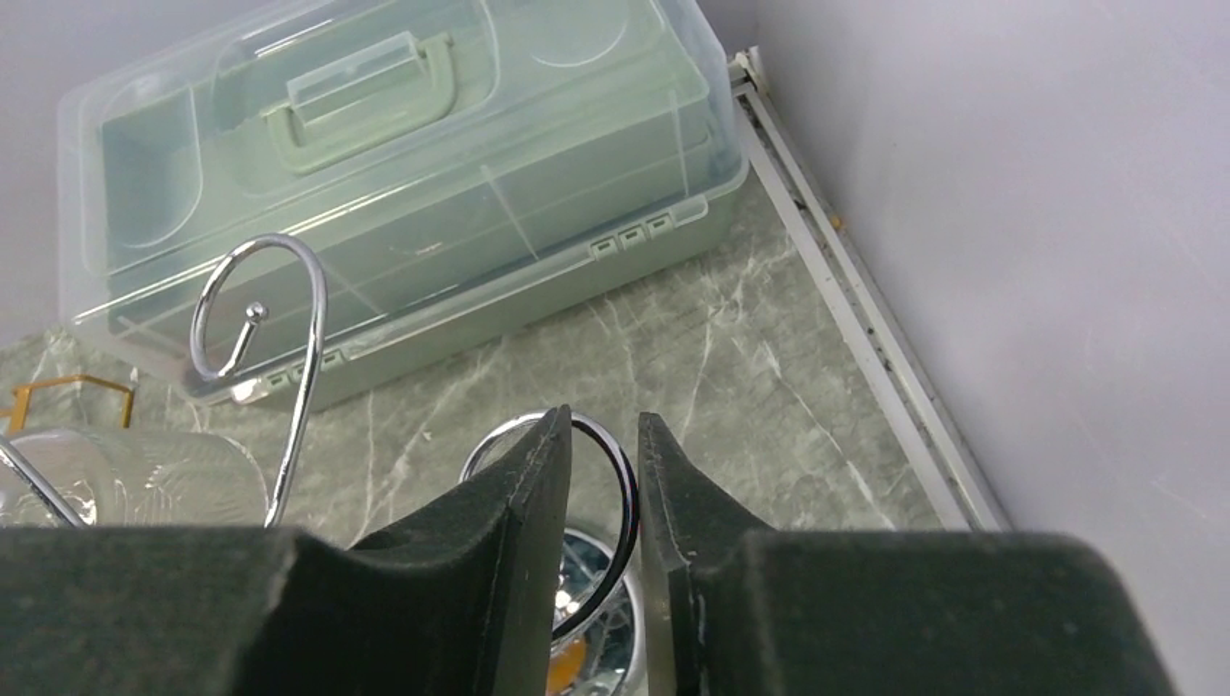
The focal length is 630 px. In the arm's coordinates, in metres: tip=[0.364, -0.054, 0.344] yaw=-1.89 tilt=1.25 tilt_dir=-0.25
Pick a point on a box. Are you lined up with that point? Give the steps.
Box: pixel (485, 144)
Spot straight below the gripper: (705, 535)
Gap right in the picture: about -0.098 m
Gap up in the picture: about 0.193 m
Picture right, in the arm's axes = (cos(yaw), sin(yaw)) = (cos(-1.89), sin(-1.89)) = (-0.314, -0.949)
Picture up, in the arm's axes = (-sin(yaw), cos(yaw)) = (0.949, -0.314)
Move = gap right * picture right + gap up * picture up = -0.098 * (-0.314, -0.949) + 0.193 * (0.949, -0.314) = (0.214, 0.032) m
New position = tip + move = (0.364, -0.054) + (0.214, 0.032) = (0.578, -0.022) m
Distance to move = sqrt(0.214^2 + 0.032^2) = 0.216 m
Lined up (within 0.02 m)? 0.216 >= 0.02, so no
